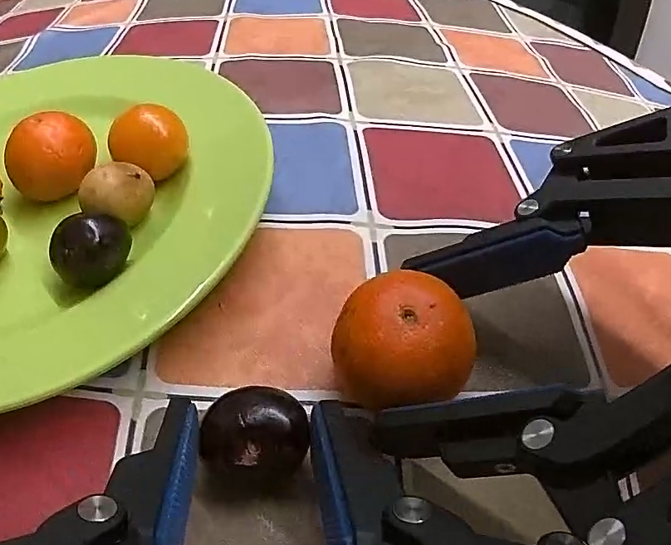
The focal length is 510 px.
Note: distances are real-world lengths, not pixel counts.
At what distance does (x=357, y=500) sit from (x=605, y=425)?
0.164ft

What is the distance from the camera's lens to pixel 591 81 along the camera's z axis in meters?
0.316

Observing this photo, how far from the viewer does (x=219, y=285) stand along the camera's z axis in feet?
0.559

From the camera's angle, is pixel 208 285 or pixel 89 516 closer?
pixel 89 516

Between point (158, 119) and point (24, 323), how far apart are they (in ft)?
0.308

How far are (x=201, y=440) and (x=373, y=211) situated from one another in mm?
117

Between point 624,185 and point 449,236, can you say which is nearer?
point 624,185

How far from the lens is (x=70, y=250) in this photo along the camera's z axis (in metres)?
0.146

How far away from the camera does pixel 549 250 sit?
13.5 cm

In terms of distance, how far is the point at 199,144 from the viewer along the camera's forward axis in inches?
7.95

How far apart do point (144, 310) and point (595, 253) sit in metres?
0.177

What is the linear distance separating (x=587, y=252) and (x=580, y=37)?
0.274 meters

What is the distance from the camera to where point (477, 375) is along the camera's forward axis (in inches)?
6.14

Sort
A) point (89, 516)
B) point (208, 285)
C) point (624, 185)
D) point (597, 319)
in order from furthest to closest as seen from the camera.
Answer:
point (597, 319) > point (208, 285) > point (624, 185) > point (89, 516)

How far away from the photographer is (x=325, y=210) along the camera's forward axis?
0.200 m

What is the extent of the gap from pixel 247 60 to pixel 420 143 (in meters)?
0.125

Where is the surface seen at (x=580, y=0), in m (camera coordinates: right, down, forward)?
(0.635, -0.664, 1.034)

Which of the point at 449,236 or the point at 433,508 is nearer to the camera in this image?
the point at 433,508

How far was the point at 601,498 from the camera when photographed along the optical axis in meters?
0.081

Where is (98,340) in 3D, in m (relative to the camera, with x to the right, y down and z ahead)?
(-0.066, 0.019, 0.132)

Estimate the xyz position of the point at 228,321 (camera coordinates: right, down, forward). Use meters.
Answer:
(-0.034, 0.016, 0.162)

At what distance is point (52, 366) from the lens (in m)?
0.124

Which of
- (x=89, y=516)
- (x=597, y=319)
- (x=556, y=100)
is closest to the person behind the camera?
(x=89, y=516)
